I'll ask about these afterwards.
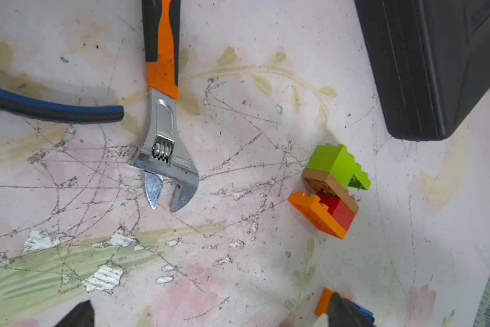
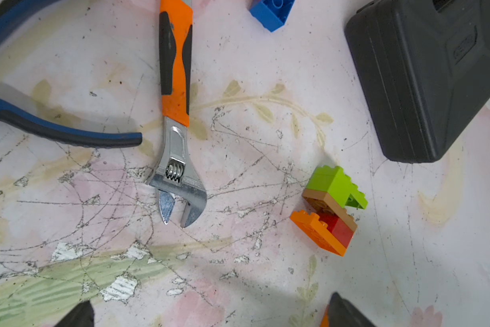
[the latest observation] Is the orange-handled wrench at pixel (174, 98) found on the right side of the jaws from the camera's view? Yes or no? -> no
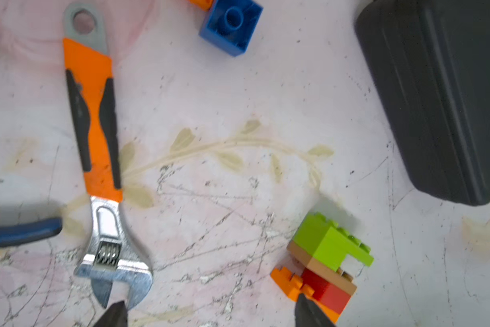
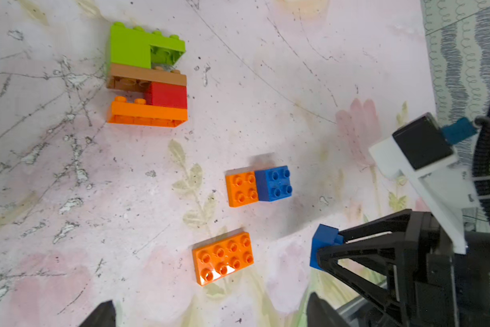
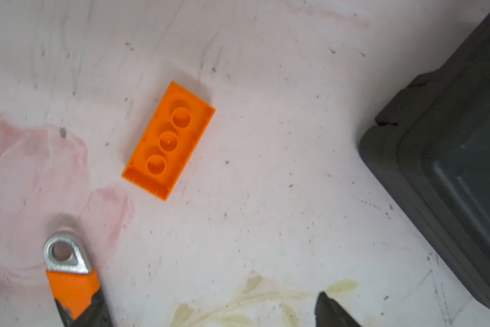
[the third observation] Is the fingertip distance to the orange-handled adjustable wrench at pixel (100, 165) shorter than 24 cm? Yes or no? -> yes
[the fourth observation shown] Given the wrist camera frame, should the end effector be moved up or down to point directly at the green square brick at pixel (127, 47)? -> up
